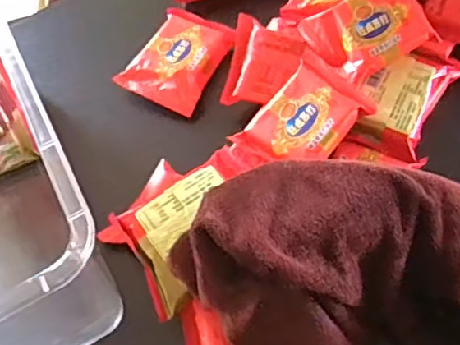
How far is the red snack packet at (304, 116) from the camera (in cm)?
40.7
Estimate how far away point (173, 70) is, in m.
0.470
